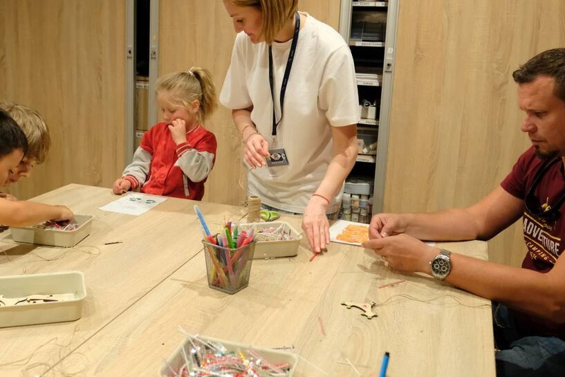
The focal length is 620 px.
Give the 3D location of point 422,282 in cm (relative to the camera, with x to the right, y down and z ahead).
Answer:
(36, 24, 166)

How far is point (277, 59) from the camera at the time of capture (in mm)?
2130

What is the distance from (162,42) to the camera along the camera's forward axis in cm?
355

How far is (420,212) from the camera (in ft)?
11.2

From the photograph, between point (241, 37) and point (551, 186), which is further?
point (241, 37)

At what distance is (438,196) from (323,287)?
6.27 feet

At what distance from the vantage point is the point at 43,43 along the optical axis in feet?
12.4

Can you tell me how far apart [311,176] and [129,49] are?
191 centimetres

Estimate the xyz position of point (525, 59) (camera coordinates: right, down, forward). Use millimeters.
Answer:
(1186, -633, 3114)

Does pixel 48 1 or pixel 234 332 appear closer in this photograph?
pixel 234 332

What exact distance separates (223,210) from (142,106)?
5.79 feet

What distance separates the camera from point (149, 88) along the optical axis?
144 inches

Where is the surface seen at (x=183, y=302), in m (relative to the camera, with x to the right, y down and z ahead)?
(-0.23, 0.27, 1.45)

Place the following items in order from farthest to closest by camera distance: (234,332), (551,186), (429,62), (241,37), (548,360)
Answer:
(429,62)
(241,37)
(551,186)
(548,360)
(234,332)

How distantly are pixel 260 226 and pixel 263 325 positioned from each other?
542 millimetres

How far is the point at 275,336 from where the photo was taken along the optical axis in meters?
1.32

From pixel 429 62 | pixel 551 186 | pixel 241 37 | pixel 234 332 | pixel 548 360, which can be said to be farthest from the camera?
pixel 429 62

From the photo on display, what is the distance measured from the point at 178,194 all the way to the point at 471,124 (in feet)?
5.18

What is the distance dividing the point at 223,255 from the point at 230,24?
223cm

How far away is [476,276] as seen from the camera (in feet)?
5.19

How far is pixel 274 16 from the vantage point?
76.4 inches

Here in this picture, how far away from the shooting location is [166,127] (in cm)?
267

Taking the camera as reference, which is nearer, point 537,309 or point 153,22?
point 537,309
